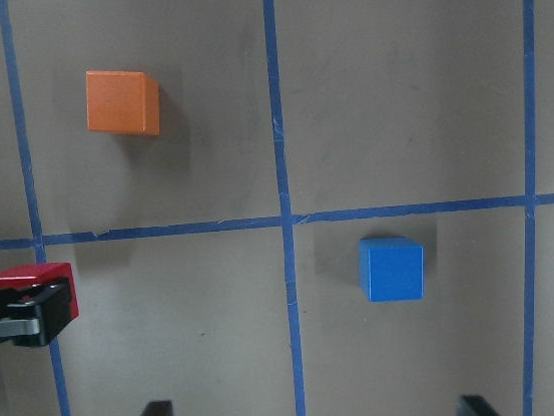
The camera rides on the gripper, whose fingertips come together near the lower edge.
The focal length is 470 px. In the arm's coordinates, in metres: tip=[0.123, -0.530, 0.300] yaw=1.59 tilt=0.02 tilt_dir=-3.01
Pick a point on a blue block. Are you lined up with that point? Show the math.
Blue block: pixel (390, 261)
Where the gripper would land: (291, 269)
Error right in the picture ≈ 0.086 m
Error up in the picture ≈ 0.014 m
Picture right, in the arm's axes = (cos(yaw), sin(yaw)) = (cos(1.59), sin(1.59)) = (-0.019, 1.000)
Picture up, in the arm's axes = (-sin(yaw), cos(yaw)) = (-1.000, -0.019)
Move = error right × picture right + error up × picture up = 0.086 × (-0.019, 1.000) + 0.014 × (-1.000, -0.019) = (-0.016, 0.086) m
New position = tip + move = (0.123, -0.530) + (-0.016, 0.086) = (0.107, -0.444) m
Length of the move = √((-0.016)² + 0.086²) = 0.087 m
Lined up (within 0.02 m)? 0.087 ≥ 0.02, so no
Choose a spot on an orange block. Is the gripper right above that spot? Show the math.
Orange block: pixel (122, 99)
Where the gripper would land: (291, 269)
Error right in the picture ≈ -0.140 m
Error up in the picture ≈ 0.156 m
Picture right, in the arm's axes = (cos(yaw), sin(yaw)) = (cos(1.59), sin(1.59)) = (-0.019, 1.000)
Picture up, in the arm's axes = (-sin(yaw), cos(yaw)) = (-1.000, -0.019)
Move = error right × picture right + error up × picture up = -0.140 × (-0.019, 1.000) + 0.156 × (-1.000, -0.019) = (-0.153, -0.143) m
New position = tip + move = (0.123, -0.530) + (-0.153, -0.143) = (-0.030, -0.673) m
Length of the move = √((-0.153)² + (-0.143)²) = 0.209 m
Lined up (within 0.02 m)? 0.209 ≥ 0.02, so no
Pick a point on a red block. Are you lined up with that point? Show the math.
Red block: pixel (27, 275)
Where the gripper would land: (291, 269)
Error right in the picture ≈ -0.207 m
Error up in the picture ≈ 0.016 m
Picture right, in the arm's axes = (cos(yaw), sin(yaw)) = (cos(1.59), sin(1.59)) = (-0.019, 1.000)
Picture up, in the arm's axes = (-sin(yaw), cos(yaw)) = (-1.000, -0.019)
Move = error right × picture right + error up × picture up = -0.207 × (-0.019, 1.000) + 0.016 × (-1.000, -0.019) = (-0.012, -0.207) m
New position = tip + move = (0.123, -0.530) + (-0.012, -0.207) = (0.111, -0.737) m
Length of the move = √((-0.012)² + (-0.207)²) = 0.207 m
Lined up (within 0.02 m)? 0.207 ≥ 0.02, so no
